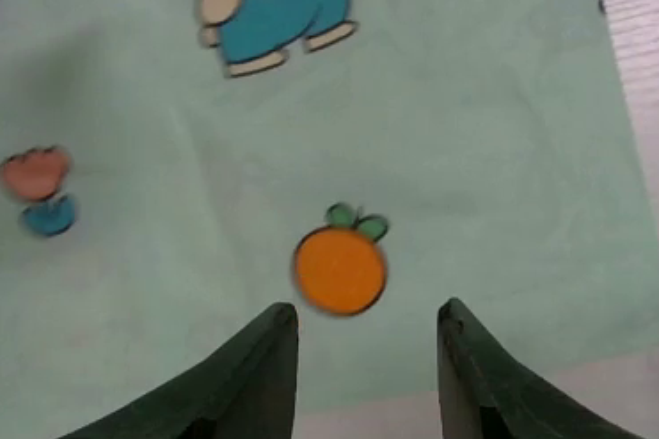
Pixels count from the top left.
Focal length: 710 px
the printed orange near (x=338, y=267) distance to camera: 255mm
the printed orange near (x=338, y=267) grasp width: 34mm
